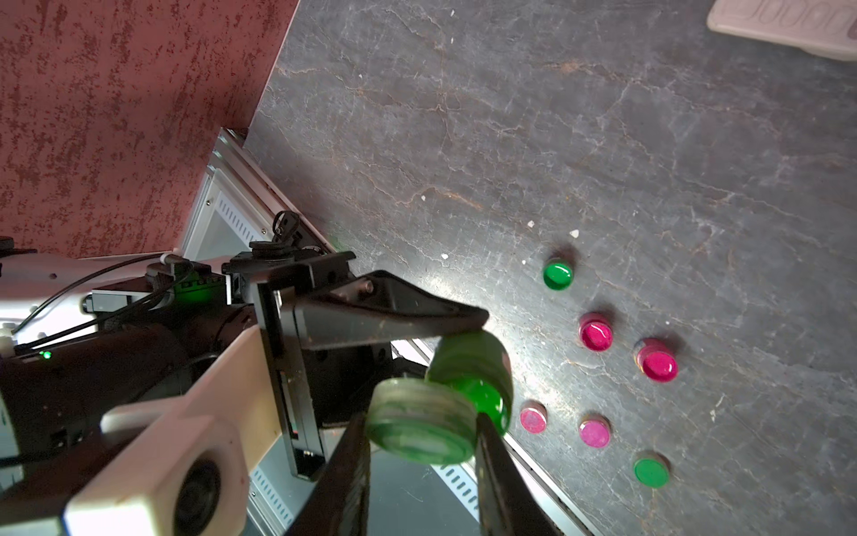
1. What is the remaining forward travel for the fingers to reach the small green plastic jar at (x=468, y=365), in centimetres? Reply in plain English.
The fingertips would draw even with the small green plastic jar at (x=468, y=365) after a forward move of 1.9 cm.
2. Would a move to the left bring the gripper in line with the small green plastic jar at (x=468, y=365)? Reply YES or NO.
NO
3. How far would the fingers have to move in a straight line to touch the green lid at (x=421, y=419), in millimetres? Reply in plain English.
Right now, the green lid at (x=421, y=419) is 19 mm from the gripper tips.
